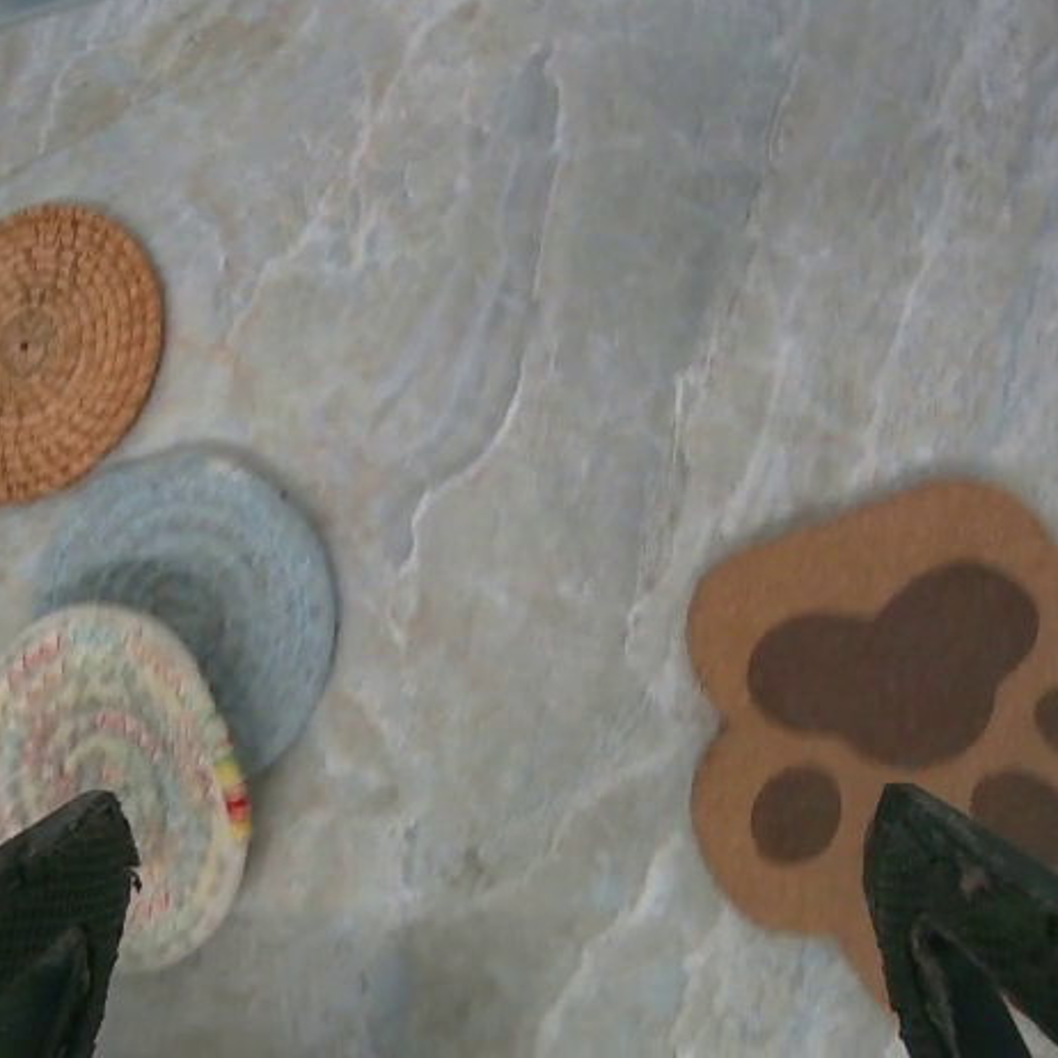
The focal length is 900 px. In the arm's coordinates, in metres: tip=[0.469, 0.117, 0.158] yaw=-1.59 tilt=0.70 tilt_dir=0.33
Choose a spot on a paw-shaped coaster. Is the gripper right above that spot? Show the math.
Paw-shaped coaster: at (930, 695)
Spot straight below the gripper: (655, 748)
Gap right in the picture ≈ 0.067 m
Gap up in the picture ≈ 0.012 m
Picture right, in the arm's axes = (cos(yaw), sin(yaw)) = (cos(-1.59), sin(-1.59)) = (-0.019, -1.000)
Picture up, in the arm's axes = (-sin(yaw), cos(yaw)) = (1.000, -0.019)
Move = gap right * picture right + gap up * picture up = 0.067 * (-0.019, -1.000) + 0.012 * (1.000, -0.019) = (0.011, -0.067) m
Target = tip + move = (0.469, 0.117) + (0.011, -0.067) = (0.480, 0.050) m
Distance to move = sqrt(0.011^2 + (-0.067)^2) = 0.068 m
Lined up (within 0.02 m)? 0.068 >= 0.02, so no
